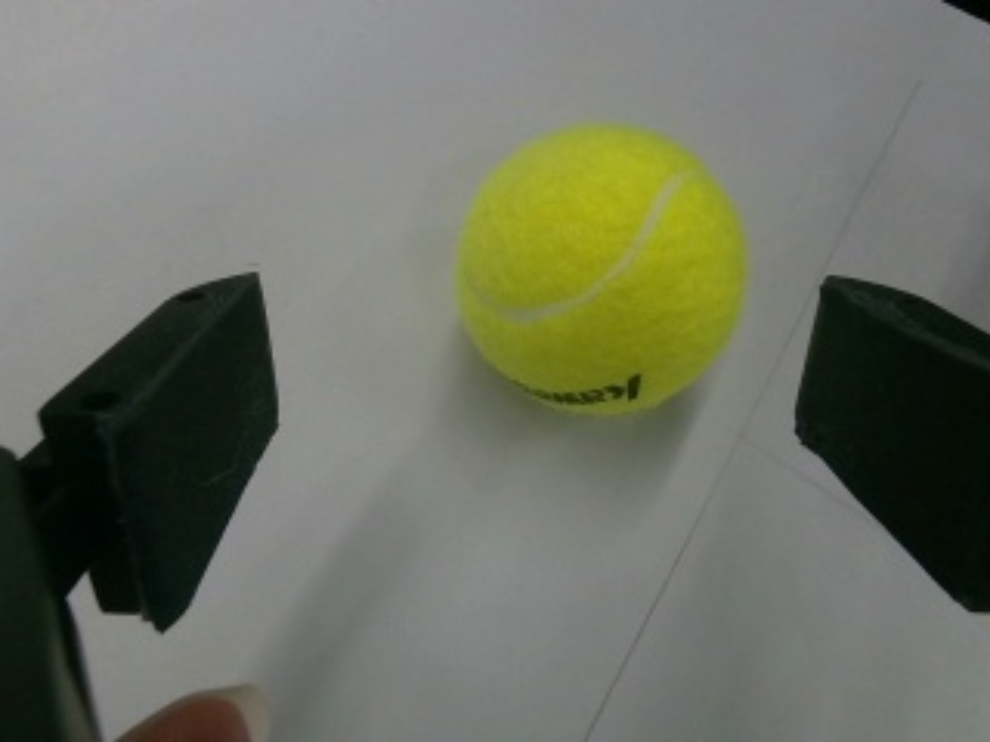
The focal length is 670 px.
1. How wide is the ball at (601, 267) where the fingers would close on it? Give it in millimetres. No need to be exact.
62mm
2. Estimate how far from the lens the ball at (601, 267) is. Give it in millimetres. No need to be exact.
129mm
